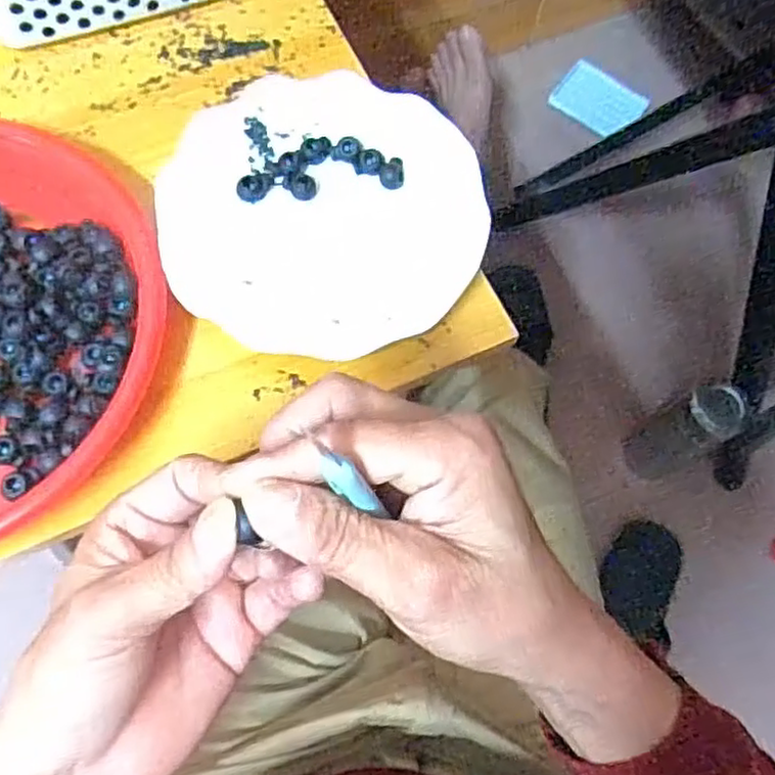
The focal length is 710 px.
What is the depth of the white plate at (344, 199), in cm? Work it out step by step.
Opposite edges: (155, 216), (489, 216)
Actual size ≈ 19.4 cm
Size in the image = 489 − 155 = 334 px
Distance from the camera = focal length × actual size / size in the image = 710 × 19.4 / 334 = 41.2 cm
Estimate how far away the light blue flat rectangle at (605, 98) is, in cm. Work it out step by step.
Opposite edges: (562, 78), (633, 122)
Actual size ≈ 12.7 cm
Size in the image = √((633 − 562)² + (122 − 78)²) = 84 px
Distance from the camera = focal length × actual size / size in the image = 710 × 12.7 / 84 = 107.3 cm
